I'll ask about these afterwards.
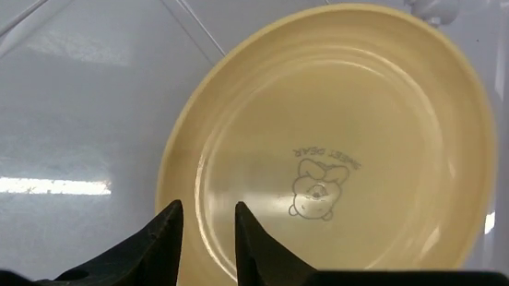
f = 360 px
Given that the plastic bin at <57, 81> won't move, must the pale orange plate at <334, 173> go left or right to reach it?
left
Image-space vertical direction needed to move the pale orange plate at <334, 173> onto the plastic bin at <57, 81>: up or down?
up
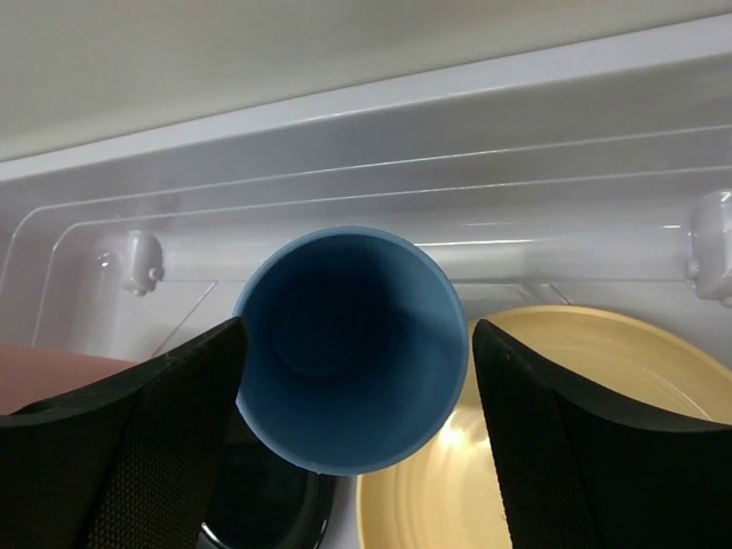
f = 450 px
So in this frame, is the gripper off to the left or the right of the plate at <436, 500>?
left
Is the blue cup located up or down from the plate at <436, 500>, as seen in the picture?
up
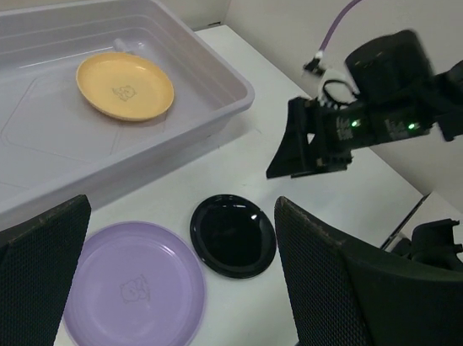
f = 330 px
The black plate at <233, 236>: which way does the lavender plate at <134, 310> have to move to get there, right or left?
right
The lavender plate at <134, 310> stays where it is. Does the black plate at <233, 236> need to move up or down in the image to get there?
down
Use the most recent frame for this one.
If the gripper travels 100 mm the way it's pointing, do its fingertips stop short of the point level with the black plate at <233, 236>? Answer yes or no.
yes
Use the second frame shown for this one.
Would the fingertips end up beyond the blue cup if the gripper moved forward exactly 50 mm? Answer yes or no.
yes
